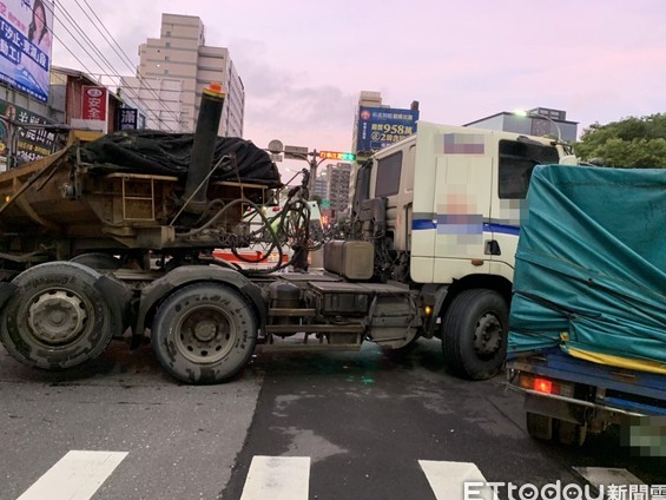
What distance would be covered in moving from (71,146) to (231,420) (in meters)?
3.36

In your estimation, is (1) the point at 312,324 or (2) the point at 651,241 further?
(1) the point at 312,324

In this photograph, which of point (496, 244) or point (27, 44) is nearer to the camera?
point (496, 244)

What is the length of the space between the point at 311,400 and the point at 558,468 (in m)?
2.33

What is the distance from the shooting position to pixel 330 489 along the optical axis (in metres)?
3.40

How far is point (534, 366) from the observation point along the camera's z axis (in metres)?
3.76

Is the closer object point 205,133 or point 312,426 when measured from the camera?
point 312,426

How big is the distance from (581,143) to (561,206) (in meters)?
29.8

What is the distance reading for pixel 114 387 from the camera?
17.4 ft

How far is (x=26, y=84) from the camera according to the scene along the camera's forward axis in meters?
15.2

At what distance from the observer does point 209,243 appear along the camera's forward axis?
6.07 m

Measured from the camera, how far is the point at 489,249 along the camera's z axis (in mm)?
6060

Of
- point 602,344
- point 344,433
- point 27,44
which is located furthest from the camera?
point 27,44

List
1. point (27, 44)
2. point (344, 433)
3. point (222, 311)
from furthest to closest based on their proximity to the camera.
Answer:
point (27, 44), point (222, 311), point (344, 433)

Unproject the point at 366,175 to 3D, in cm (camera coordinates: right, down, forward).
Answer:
(49, -112, 770)

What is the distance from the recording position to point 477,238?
239 inches

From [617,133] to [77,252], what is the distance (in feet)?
100

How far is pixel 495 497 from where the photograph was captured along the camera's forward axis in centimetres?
342

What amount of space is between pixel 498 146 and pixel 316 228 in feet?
8.34

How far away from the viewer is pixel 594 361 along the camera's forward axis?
344cm

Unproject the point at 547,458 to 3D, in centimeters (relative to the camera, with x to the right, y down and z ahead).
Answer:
(172, 166, 414)

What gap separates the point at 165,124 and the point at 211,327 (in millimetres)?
44985

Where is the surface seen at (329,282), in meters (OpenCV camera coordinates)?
(-0.05, 0.41, 6.52)
